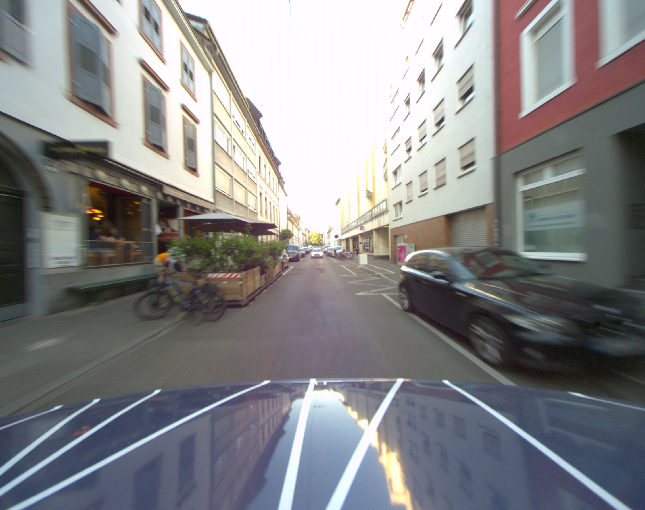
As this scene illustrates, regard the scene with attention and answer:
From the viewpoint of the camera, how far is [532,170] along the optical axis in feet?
23.2

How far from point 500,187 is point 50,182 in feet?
38.6

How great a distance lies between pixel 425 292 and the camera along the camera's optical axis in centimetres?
486

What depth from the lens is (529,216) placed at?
7.59 m

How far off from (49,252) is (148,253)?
326cm

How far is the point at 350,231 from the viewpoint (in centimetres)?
4321

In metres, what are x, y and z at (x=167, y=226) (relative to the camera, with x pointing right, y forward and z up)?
(-6.41, 10.43, 1.16)

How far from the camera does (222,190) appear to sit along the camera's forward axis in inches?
623

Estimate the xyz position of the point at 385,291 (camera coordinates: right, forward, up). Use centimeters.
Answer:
(228, 959, -131)

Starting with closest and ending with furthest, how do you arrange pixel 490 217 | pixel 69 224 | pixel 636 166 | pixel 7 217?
pixel 7 217, pixel 636 166, pixel 69 224, pixel 490 217

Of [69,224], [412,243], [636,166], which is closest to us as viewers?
[636,166]

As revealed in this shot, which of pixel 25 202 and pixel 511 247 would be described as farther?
pixel 511 247

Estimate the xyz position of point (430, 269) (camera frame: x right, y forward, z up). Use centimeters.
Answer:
(200, 491, -26)

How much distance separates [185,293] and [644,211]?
9144 millimetres

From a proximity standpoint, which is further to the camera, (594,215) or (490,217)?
(490,217)

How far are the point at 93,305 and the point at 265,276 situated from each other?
507 centimetres

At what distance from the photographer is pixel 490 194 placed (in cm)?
885

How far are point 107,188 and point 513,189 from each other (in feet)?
37.8

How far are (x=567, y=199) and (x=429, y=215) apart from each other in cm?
692

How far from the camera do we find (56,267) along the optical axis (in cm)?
541

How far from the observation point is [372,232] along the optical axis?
30.9 meters

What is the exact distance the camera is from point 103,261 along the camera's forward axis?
6.69m

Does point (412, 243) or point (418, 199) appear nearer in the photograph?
point (418, 199)
